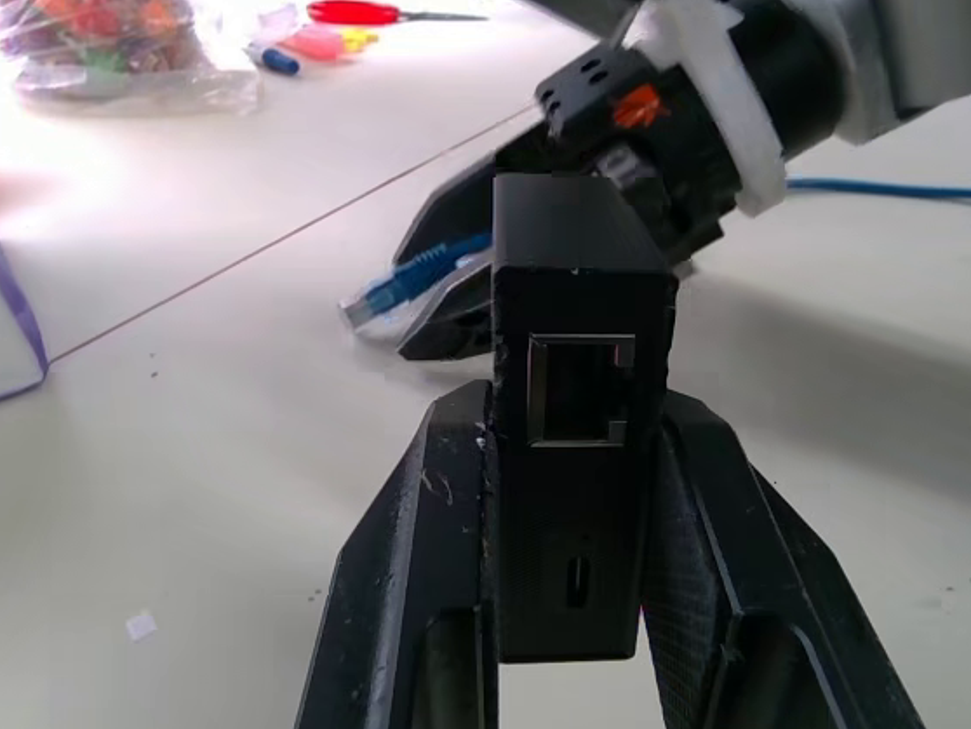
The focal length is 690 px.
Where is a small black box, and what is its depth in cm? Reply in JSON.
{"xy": [575, 432], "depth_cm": 8.0}
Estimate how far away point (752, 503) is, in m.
0.07
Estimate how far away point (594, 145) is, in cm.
16.4
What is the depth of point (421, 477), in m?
0.07
